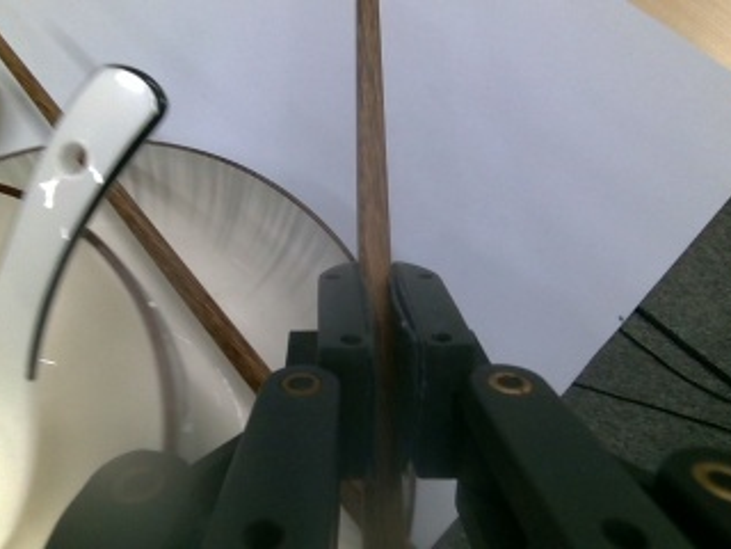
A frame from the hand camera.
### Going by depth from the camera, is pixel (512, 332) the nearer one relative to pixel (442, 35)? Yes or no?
Yes.

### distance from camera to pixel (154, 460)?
0.057m.

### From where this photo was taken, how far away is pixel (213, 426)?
0.144m.

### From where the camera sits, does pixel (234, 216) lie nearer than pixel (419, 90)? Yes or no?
Yes.

